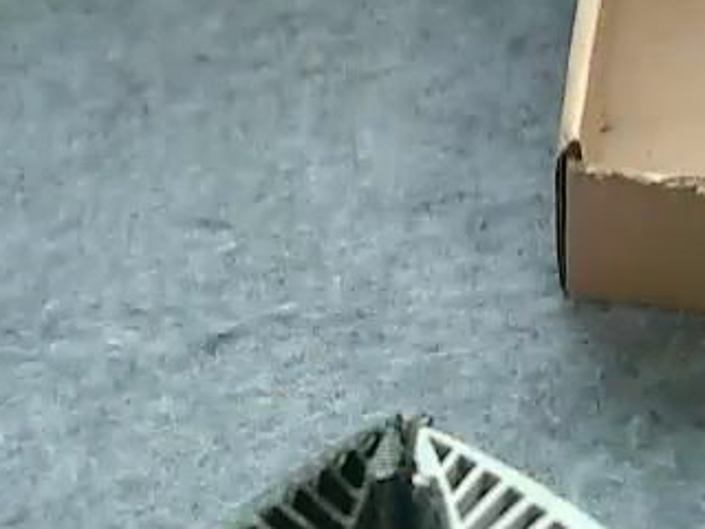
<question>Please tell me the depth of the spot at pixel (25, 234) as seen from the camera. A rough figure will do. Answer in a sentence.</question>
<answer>The spot at pixel (25, 234) is at a depth of 266 millimetres.</answer>
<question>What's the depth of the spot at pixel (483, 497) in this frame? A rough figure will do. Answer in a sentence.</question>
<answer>The photo places the spot at pixel (483, 497) at a depth of 116 millimetres.</answer>
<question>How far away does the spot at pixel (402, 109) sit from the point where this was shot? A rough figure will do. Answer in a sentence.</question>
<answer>The distance from the camera to the spot at pixel (402, 109) is 266 millimetres.</answer>
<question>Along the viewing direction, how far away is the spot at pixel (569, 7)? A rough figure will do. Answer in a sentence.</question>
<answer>From where the picture was taken, the spot at pixel (569, 7) is about 278 millimetres away.</answer>
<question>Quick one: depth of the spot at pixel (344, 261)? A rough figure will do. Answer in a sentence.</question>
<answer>The z-distance from the camera to the spot at pixel (344, 261) is 240 millimetres.</answer>
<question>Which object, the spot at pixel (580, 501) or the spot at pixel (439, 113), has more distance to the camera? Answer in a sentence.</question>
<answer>Depth comparison of the spot at pixel (580, 501) and the spot at pixel (439, 113): the farther is the spot at pixel (439, 113).</answer>
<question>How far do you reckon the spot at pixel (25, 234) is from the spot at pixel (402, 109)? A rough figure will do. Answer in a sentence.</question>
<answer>The distance of the spot at pixel (25, 234) from the spot at pixel (402, 109) is about 102 millimetres.</answer>
